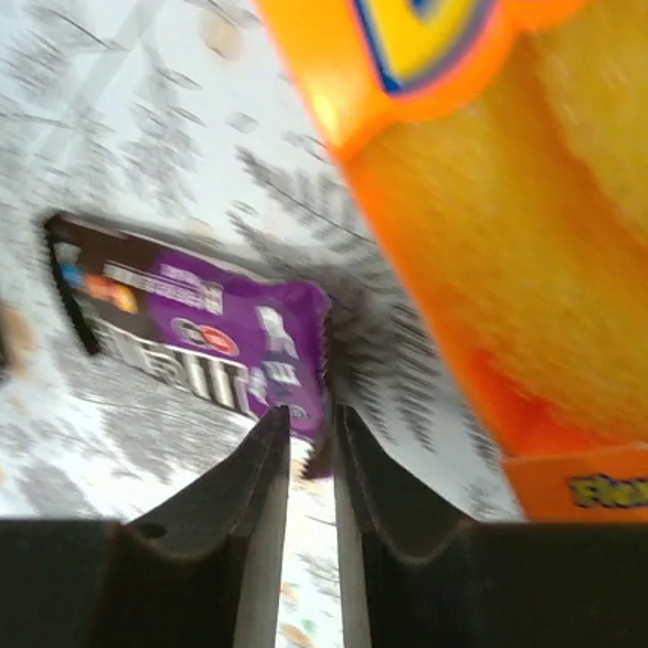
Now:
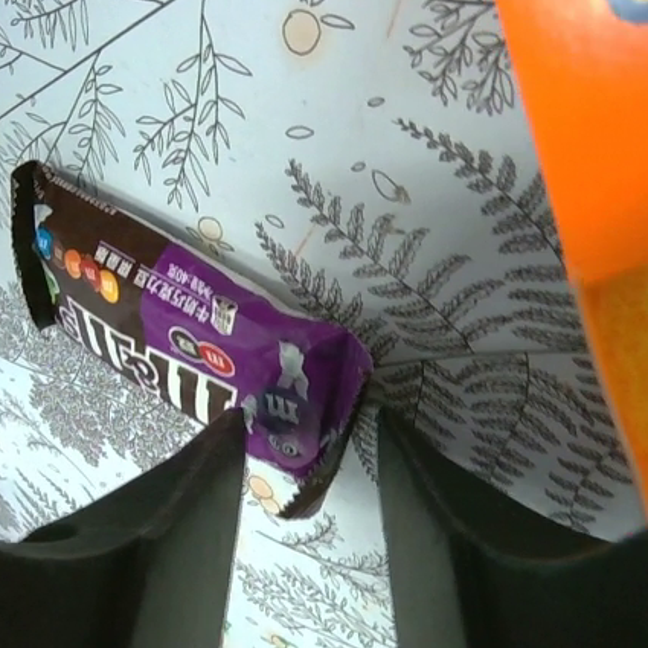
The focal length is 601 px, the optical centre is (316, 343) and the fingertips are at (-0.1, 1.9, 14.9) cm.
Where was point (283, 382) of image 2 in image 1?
[274, 345]
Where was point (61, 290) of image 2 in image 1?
[96, 313]
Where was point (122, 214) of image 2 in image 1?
[129, 235]
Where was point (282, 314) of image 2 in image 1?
[259, 284]
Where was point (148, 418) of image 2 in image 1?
[196, 424]
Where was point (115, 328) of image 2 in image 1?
[137, 336]
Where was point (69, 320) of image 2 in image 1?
[104, 340]
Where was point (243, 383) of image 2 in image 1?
[247, 358]
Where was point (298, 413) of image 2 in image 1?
[297, 375]
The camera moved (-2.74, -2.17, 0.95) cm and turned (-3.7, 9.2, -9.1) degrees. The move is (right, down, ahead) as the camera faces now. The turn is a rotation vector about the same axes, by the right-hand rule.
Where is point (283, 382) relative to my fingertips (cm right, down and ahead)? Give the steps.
Same point in image 1: (274, 345)
Lens distortion: small
Without the rotation = (274, 345) rotated by (3.7, -9.2, 9.1) degrees = (179, 291)
Disparity in x = 179 − 283 = -104 px
Pixels from centre = 179 − 316 = -137 px
Depth = (focal length × move right − pixels from centre × move ahead) ÷ disparity = (601 × (-2.74) − (-137) × 0.95) ÷ (-104) = (-1646.74 − (-130.15)) ÷ (-104) = -1516.59 ÷ (-104) = 14.6 cm
Right of the camera = (x − centre x) × depth ÷ focal length = (283 − 316) × 14.6 ÷ 601 = -0.8 cm
Down from the camera = (y − centre y) × depth ÷ focal length = (382 − 343) × 14.6 ÷ 601 = 0.9 cm
From the fingertips = (right, down, depth) − fingertips = (-0.8, 0.9, 14.6) − (-0.1, 1.9, 14.9) = (-0.7, -1.0, -0.3) cm
Between the fingers? maybe
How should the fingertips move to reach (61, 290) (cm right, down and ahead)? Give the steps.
Same point in image 1: (96, 313)
Lens distortion: small
Without the rotation = (96, 313) rotated by (3.7, -9.2, 9.1) degrees = (-11, 225)
Disparity in x = -11 − 61 = -72 px
Pixels from centre = -11 − 316 = -327 px
Depth = (focal length × move right − pixels from centre × move ahead) ÷ disparity = (601 × (-2.74) − (-327) × 0.95) ÷ (-72) = (-1646.74 − (-310.65)) ÷ (-72) = -1336.09 ÷ (-72) = 18.6 cm
Right of the camera = (x − centre x) × depth ÷ focal length = (61 − 316) × 18.6 ÷ 601 = -7.9 cm
Down from the camera = (y − centre y) × depth ÷ focal length = (290 − 343) × 18.6 ÷ 601 = -1.6 cm
From the fingertips = (right, down, depth) − fingertips = (-7.9, -1.6, 18.6) − (-0.1, 1.9, 14.9) = (-7.8, -3.5, 3.7) cm
Between the fingers? no
